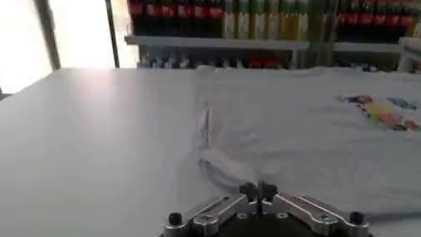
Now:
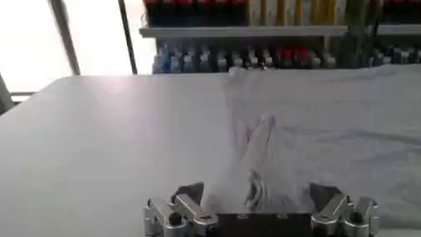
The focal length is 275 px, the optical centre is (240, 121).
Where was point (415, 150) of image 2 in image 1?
[317, 117]
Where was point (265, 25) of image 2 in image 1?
[238, 38]
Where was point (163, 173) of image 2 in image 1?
[145, 123]
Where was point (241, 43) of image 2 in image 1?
[217, 54]
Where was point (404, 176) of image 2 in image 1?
[303, 129]
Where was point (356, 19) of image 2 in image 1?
[316, 37]
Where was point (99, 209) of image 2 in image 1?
[103, 139]
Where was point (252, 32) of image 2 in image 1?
[227, 44]
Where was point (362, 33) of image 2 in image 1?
[321, 49]
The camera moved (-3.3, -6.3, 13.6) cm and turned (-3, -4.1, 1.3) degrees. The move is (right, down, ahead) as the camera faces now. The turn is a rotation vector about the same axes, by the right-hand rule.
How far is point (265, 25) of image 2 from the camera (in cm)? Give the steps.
Same point in image 1: (238, 38)
Lens distortion: small
Without the rotation = (238, 38) rotated by (3, 4.1, -1.3) degrees = (256, 22)
Disparity in x = 256 - 265 = -9 px, too small to triangulate
Estimated depth ≈ 117.8 cm
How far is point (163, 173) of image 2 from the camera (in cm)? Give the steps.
Same point in image 1: (145, 123)
Lens distortion: small
Without the rotation = (145, 123) rotated by (3, 4.1, -1.3) degrees = (166, 111)
Disparity in y = 111 - 173 = -62 px
Pixels from centre = 111 - 121 = -10 px
Depth = (focal length × move down - pixels from centre × move ahead) / disparity = (275 × (-6.3) - (-10) × 13.6) / (-62) = (-1732.5 - (-136)) / (-62) = -1596.5 / (-62) = 25.8 cm
